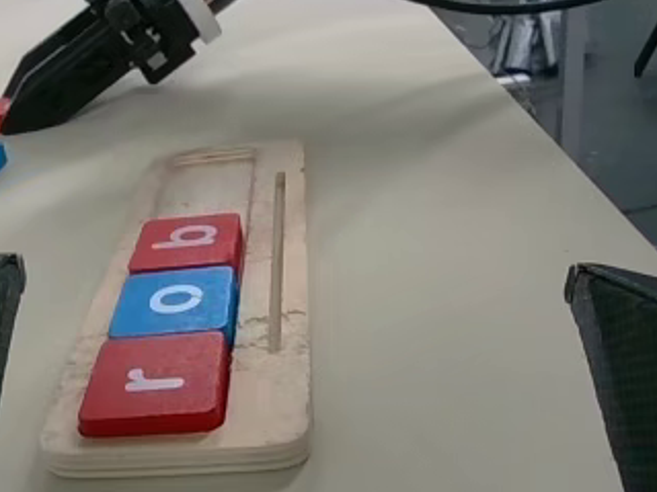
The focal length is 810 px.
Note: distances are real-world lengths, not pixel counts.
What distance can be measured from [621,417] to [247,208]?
0.191 meters

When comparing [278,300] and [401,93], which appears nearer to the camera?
[278,300]

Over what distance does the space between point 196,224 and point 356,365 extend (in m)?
0.076

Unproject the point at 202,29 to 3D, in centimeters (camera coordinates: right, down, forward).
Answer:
(-5.6, -9.6, 35.2)

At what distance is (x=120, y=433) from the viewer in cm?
17.6

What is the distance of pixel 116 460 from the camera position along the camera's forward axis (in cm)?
17.4

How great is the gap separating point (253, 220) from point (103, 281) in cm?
5.5

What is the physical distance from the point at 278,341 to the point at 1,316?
115 millimetres

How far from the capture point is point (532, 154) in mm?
305

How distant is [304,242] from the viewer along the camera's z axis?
24.5 centimetres

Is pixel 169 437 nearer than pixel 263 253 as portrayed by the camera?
Yes

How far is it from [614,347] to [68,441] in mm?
125

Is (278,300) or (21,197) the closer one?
(278,300)

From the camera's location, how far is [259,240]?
0.251m

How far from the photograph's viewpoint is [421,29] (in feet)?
1.514

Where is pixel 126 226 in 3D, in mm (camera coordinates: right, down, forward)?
(-69, -6, 268)

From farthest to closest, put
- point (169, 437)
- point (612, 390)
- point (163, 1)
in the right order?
point (163, 1), point (169, 437), point (612, 390)

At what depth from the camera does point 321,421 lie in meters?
0.186

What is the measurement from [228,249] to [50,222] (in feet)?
0.292

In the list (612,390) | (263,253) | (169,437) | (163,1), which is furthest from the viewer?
(163,1)

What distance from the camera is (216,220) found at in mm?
246

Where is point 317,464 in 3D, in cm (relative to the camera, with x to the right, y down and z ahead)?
(-0.3, 4.7, 17.4)

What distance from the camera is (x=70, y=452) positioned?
0.174m
